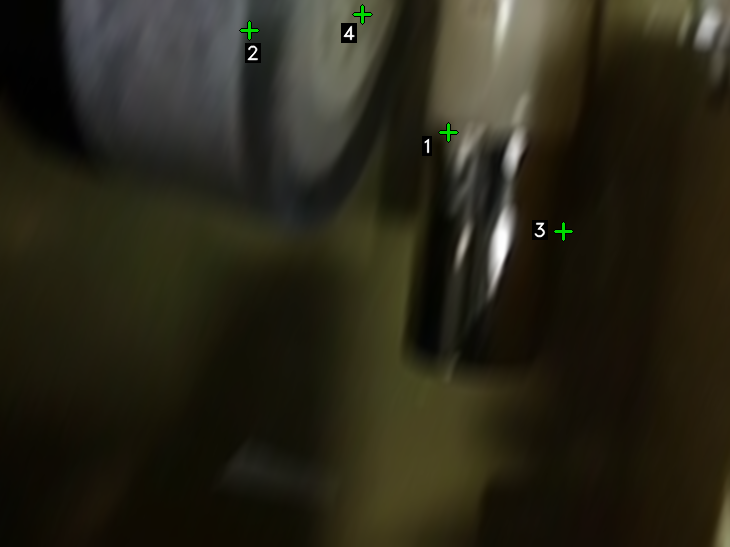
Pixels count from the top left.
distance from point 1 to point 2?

About 3.2 centimeters.

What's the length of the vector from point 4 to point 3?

About 4.2 centimeters.

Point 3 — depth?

About 11.3 centimeters.

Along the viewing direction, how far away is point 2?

About 7.6 centimeters.

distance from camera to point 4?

About 8.8 centimeters.

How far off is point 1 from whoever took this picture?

About 10.1 centimeters.

